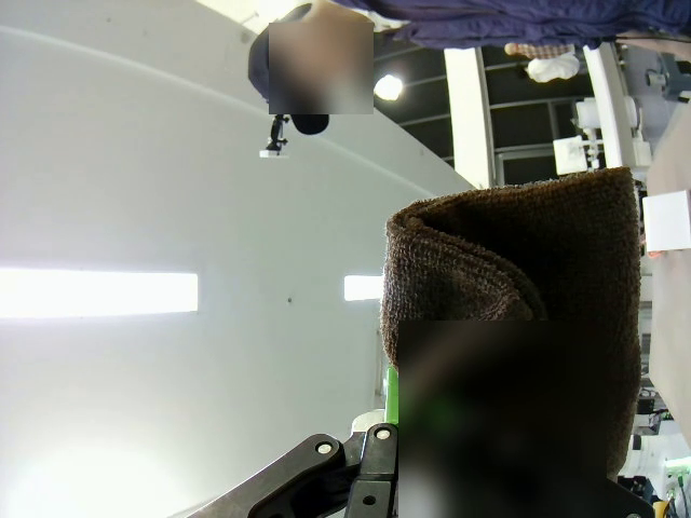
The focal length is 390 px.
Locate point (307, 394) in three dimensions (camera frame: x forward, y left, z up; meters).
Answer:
(2.330, 0.200, -0.760)

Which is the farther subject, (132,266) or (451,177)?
(451,177)

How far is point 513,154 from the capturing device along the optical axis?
579.0cm

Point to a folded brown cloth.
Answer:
(517,324)

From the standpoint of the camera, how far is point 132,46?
136.9cm

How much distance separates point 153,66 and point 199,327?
1224mm

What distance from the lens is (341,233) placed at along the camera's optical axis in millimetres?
2646

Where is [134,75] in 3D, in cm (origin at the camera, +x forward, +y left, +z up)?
(140.3, 89.1, 84.9)

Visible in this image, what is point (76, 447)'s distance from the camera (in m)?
1.173

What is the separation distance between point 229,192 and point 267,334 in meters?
0.772

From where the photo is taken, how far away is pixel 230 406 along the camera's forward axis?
1.855 m

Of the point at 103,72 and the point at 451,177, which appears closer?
the point at 103,72

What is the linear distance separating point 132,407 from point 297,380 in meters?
1.060

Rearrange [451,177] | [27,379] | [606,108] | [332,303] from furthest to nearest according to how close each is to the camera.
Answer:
[451,177], [332,303], [606,108], [27,379]

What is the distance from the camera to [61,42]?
1.095m

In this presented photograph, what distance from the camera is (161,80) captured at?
1.515 metres

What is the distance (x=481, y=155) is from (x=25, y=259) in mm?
5937

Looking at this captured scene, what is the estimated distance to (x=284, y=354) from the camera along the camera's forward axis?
2188mm
